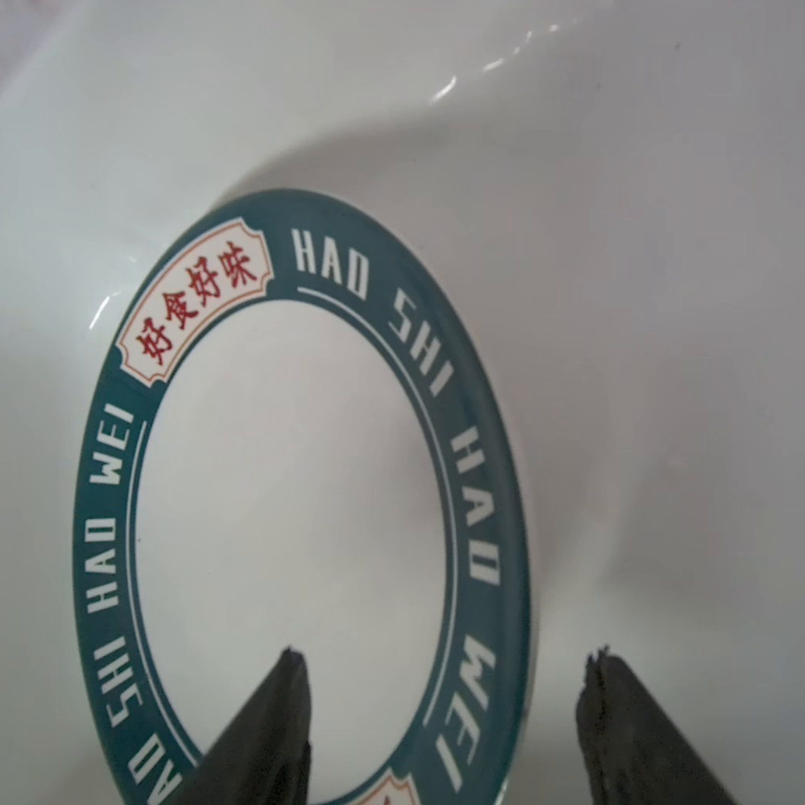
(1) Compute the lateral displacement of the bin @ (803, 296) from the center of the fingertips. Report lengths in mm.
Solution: 70 mm right.
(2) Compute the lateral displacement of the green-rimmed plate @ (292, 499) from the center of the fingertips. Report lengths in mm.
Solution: 45 mm left.
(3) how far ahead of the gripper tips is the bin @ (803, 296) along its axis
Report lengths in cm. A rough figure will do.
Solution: About 4 cm.
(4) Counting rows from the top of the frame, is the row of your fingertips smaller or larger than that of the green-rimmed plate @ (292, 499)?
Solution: Larger.
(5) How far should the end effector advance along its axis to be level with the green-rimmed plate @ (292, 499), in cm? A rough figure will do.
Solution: About 6 cm.
